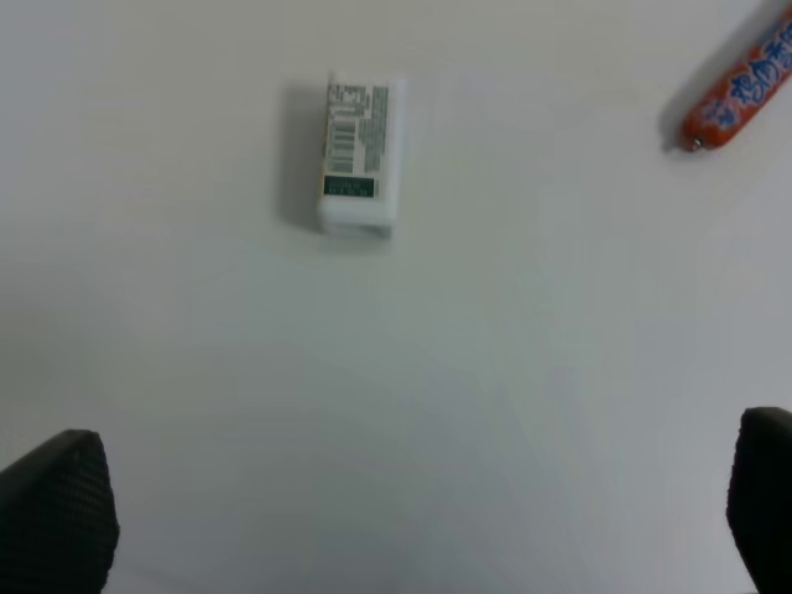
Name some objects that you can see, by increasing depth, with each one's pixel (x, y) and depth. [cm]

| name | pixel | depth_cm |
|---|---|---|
| white eraser | [364, 129] | 37.0 |
| red sausage | [739, 95] | 40.0 |

